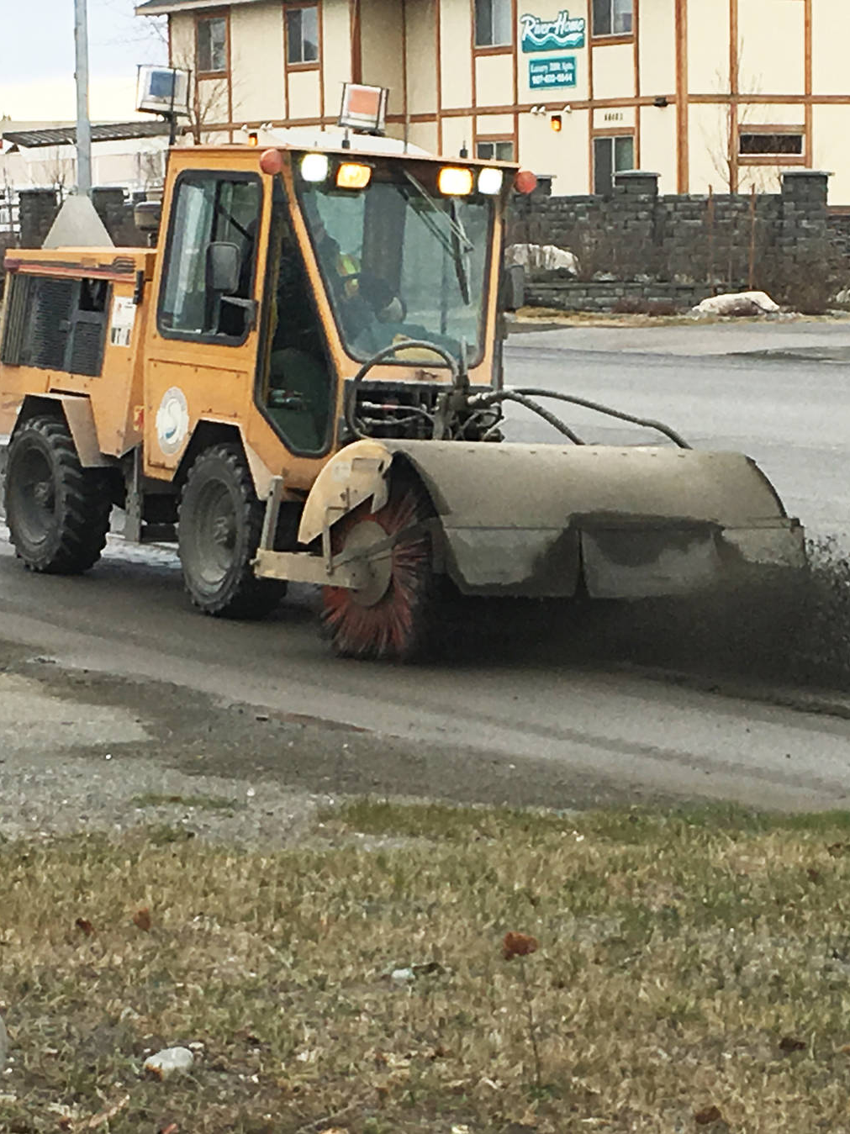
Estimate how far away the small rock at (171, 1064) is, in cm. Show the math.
Edge pixels: (145, 1069), (193, 1054)
True size ≈ 10.0 cm
Apparent size = √((193 - 145)² + (1069 - 1054)²) = 50 px
Focal length ≈ 2530 px
Distance from the camera = focal length · true size / apparent size = 2530 · 10.0 / 50 = 506.0 cm
